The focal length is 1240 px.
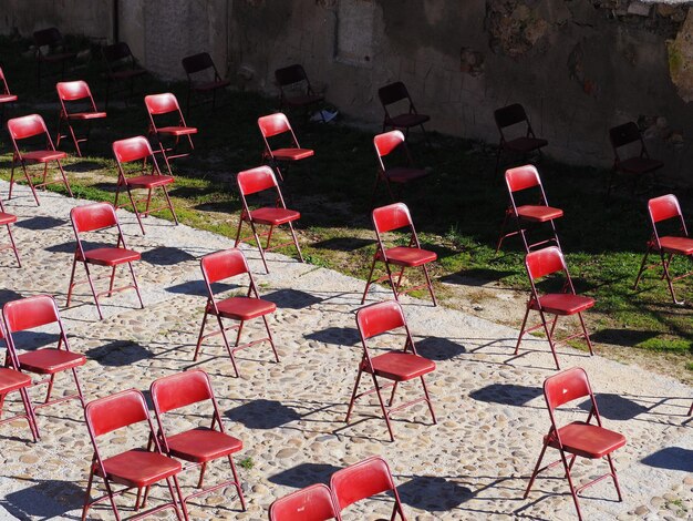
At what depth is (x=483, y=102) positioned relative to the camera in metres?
15.5

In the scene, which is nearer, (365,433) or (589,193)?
(365,433)

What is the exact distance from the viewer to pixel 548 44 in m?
14.7

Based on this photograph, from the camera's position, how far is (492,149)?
15430 mm

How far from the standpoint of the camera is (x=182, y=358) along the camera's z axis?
32.1 feet

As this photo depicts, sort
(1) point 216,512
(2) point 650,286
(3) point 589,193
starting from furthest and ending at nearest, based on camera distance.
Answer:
(3) point 589,193 → (2) point 650,286 → (1) point 216,512

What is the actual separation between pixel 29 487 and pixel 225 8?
37.3 feet

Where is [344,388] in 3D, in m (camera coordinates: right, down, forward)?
(-0.01, 0.96, 9.35)

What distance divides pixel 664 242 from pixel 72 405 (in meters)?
5.46

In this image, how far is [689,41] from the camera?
44.5 feet

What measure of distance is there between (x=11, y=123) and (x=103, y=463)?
684 cm

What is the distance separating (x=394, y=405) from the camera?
9.08m

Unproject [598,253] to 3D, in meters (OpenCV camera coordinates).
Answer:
(2.49, -0.07, 12.25)

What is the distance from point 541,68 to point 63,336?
796 cm

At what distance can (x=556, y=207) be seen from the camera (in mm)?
13469

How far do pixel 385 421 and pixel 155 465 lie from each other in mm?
2057

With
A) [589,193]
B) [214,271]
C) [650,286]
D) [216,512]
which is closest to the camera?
[216,512]

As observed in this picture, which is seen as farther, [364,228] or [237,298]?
[364,228]

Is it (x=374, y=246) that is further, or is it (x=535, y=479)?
(x=374, y=246)

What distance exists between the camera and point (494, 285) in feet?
37.9

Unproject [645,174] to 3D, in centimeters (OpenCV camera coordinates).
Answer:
(337, -96, 1394)

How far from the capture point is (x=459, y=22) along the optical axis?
50.7ft

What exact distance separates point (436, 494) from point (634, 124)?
7.00 meters
